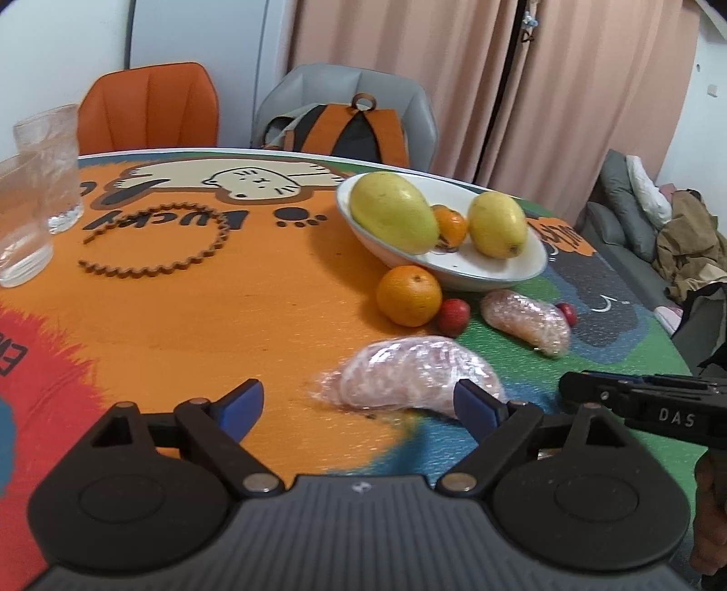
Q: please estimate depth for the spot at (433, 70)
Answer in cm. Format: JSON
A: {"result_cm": 125.7}
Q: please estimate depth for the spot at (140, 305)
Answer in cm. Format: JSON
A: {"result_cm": 19.9}
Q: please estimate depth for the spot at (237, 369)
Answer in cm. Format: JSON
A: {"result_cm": 18.0}
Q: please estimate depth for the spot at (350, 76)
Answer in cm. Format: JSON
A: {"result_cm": 80.0}
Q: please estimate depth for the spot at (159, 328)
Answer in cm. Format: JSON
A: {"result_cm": 18.8}
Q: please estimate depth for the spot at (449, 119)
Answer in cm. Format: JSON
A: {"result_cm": 142.9}
